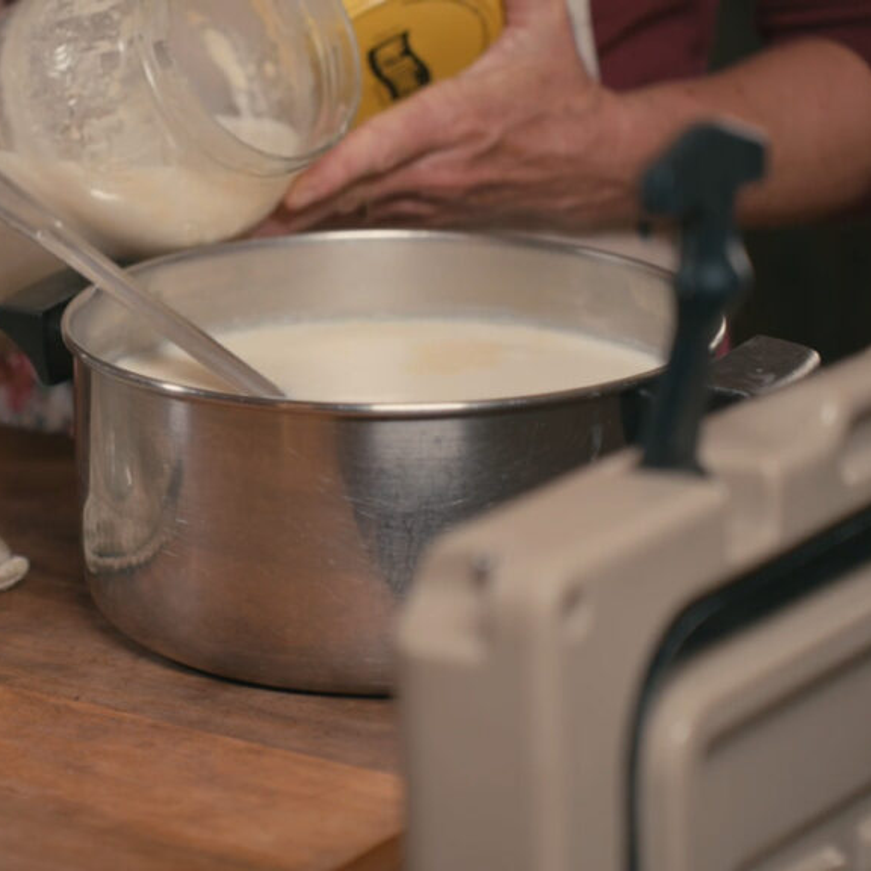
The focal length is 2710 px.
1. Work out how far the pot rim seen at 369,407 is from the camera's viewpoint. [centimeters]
It's 86.6 centimeters away.
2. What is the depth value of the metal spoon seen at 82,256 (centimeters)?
Looks like 98.0 centimeters.
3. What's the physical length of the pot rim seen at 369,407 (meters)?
About 0.214 meters, I think.
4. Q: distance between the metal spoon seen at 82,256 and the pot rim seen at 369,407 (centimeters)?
It comes to 15.8 centimeters.
